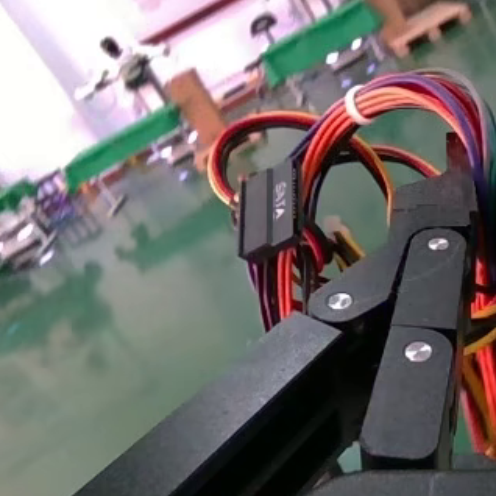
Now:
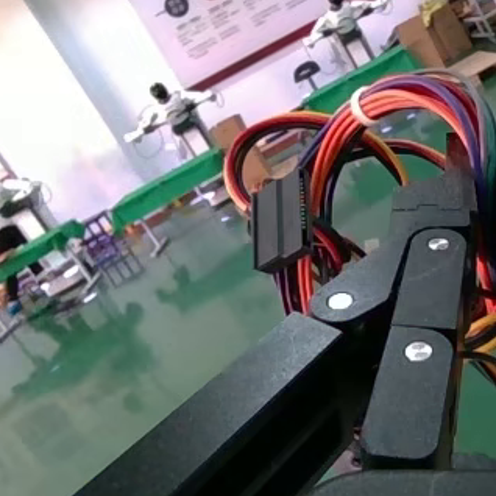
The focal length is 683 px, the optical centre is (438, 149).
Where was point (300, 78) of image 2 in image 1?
[256, 32]
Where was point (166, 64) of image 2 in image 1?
[116, 17]
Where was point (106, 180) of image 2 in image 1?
[58, 136]
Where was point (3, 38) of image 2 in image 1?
out of view
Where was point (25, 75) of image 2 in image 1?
out of view
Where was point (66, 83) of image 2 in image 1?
[10, 38]
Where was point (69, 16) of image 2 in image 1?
out of view
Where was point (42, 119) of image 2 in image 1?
out of view
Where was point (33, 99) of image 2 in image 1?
out of view
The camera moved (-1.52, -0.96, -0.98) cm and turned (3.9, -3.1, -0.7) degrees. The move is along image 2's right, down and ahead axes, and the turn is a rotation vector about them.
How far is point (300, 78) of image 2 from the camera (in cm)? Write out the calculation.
Same point in image 1: (256, 32)
Lens distortion: small
With the camera's turn undone = (256, 32) rotated by (-3.9, 3.1, 0.7) degrees = (298, 79)
Parallax in x = 298 - 300 = -2 px, too small to triangulate
Depth ≈ 874.3 cm
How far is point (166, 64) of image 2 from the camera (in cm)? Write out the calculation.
Same point in image 1: (116, 17)
Lens distortion: small
With the camera's turn undone = (116, 17) rotated by (-3.9, 3.1, 0.7) degrees = (165, 64)
Parallax in x = 165 - 166 = -1 px, too small to triangulate
Depth ≈ 858.0 cm
